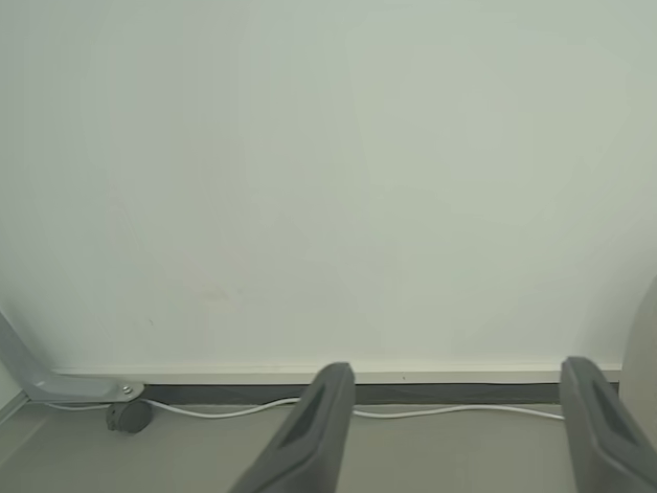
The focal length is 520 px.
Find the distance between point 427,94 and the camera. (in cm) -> 58.0 centimeters from the camera.
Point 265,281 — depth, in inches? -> Estimated at 30.5 inches.
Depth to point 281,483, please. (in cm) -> Estimated at 7.8 centimeters.
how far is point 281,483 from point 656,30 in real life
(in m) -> 0.567 meters or so.
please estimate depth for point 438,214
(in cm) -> Somewhere near 63.9 centimeters.
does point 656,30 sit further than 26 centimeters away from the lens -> Yes.
